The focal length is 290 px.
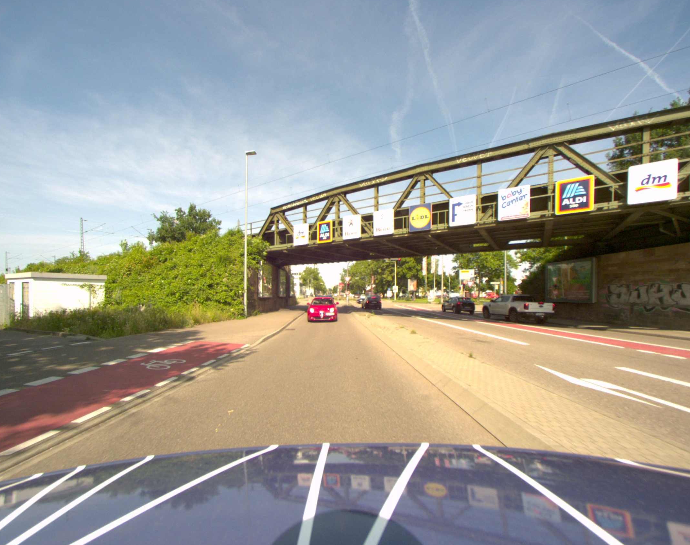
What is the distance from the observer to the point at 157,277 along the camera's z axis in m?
20.5

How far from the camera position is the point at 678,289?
1484 centimetres

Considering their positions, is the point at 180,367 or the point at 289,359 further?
the point at 289,359

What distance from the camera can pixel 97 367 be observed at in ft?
19.7

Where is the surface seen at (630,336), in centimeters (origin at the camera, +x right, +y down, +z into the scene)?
(1345, 308, 1460)

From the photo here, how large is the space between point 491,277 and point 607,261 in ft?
144

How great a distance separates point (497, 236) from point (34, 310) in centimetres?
2567

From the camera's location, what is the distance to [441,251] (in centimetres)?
2560

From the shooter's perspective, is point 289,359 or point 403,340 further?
point 403,340

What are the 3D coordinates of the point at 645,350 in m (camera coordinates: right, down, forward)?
(10.19, 2.69, 10.51)

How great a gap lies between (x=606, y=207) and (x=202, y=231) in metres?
66.0

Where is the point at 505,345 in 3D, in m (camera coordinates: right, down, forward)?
(5.55, 2.56, 10.44)

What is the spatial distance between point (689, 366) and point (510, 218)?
830cm

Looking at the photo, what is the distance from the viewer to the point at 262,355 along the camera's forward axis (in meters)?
8.00

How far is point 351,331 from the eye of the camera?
13349 mm

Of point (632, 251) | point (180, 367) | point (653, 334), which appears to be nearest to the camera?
point (180, 367)

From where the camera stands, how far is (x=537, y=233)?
1807 centimetres

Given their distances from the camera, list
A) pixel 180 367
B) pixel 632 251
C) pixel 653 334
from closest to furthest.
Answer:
pixel 180 367
pixel 653 334
pixel 632 251

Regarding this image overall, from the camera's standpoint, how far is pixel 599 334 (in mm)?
15324

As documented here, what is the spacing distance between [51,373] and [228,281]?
1280 cm

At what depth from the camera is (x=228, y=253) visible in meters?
21.9

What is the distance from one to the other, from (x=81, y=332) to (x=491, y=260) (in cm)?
5656
